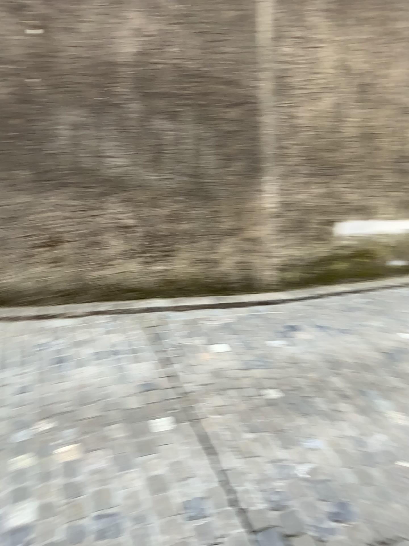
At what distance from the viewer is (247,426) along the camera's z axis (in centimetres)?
209

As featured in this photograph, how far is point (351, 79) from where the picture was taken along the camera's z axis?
11.5 ft

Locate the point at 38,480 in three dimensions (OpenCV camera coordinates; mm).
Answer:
(-647, 807, 1759)

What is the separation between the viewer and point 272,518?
1618mm

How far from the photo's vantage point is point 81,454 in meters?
1.90

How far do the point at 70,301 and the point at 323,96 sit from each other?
8.02 feet

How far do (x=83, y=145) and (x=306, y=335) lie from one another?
1.97 m

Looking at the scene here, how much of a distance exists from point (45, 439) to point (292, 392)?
1215mm

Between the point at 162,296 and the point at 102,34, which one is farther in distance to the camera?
the point at 162,296

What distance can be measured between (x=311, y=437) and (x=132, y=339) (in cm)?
130

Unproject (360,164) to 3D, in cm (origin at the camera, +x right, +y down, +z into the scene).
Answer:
(127, -88, 371)

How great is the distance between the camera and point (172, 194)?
3.29m

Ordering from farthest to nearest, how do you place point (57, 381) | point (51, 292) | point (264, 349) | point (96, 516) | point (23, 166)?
1. point (51, 292)
2. point (23, 166)
3. point (264, 349)
4. point (57, 381)
5. point (96, 516)

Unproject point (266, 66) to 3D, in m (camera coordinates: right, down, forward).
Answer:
(0.44, -1.46, 3.24)

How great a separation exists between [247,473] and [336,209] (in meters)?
2.47

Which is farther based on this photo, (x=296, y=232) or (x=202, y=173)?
(x=296, y=232)

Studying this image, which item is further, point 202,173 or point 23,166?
point 202,173

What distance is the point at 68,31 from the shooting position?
9.57 ft

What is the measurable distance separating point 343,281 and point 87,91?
8.21 feet

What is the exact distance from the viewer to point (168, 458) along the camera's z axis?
1888 millimetres

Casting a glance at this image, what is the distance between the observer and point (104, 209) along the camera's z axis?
10.5 feet

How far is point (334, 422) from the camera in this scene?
2.13 metres

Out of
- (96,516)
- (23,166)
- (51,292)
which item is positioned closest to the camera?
(96,516)
